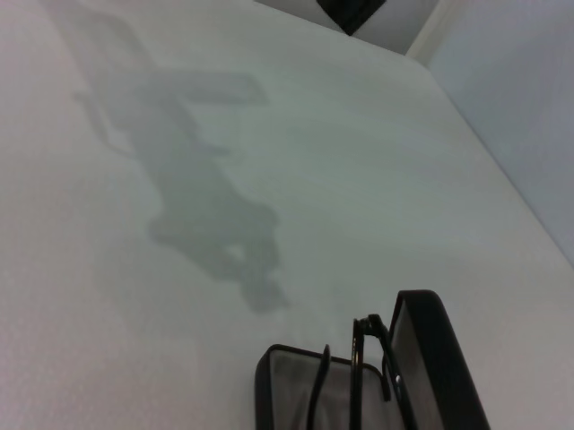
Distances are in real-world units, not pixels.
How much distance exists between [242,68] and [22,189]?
255mm

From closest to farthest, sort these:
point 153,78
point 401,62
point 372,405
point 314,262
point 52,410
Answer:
point 52,410, point 372,405, point 314,262, point 153,78, point 401,62

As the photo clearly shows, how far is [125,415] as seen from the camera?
229 mm

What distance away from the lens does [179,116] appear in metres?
0.396

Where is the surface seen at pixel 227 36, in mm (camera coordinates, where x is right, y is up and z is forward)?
(-63, 173, 522)

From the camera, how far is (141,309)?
0.882ft

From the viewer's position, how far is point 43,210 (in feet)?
0.935

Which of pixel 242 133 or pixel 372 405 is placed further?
pixel 242 133

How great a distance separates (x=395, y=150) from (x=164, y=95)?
0.218 m

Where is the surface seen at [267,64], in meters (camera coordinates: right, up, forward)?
(-0.024, 0.145, 0.518)

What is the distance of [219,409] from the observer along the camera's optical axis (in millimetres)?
249

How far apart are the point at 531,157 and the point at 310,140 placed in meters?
0.234

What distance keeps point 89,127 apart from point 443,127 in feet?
1.258

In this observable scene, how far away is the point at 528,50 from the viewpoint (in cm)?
55.3

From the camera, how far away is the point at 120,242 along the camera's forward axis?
11.52 inches

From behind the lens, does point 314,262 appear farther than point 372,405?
Yes

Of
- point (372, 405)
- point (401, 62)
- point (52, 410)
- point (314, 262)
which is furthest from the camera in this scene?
point (401, 62)

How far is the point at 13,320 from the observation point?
0.778 feet

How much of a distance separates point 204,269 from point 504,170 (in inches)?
15.17

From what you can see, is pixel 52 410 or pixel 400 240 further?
pixel 400 240

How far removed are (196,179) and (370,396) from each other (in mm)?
175

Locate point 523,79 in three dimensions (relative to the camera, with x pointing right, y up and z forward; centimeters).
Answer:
(23.3, 14.0, 55.6)

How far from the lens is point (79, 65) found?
38.5cm
